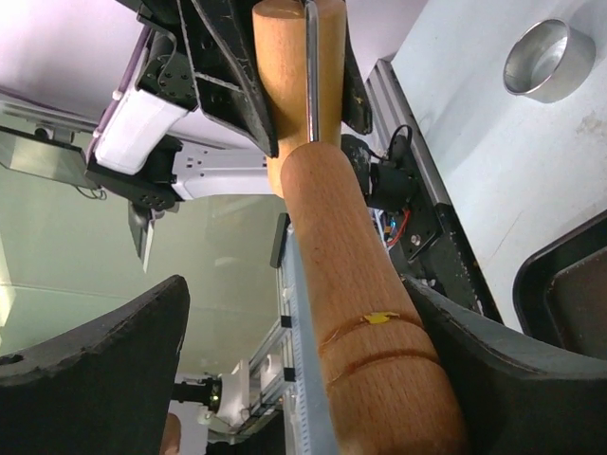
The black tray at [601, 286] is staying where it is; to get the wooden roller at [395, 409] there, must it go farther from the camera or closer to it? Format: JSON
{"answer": "farther"}
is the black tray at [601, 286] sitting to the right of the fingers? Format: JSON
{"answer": true}
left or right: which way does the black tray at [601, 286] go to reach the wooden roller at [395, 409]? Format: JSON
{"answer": "left"}
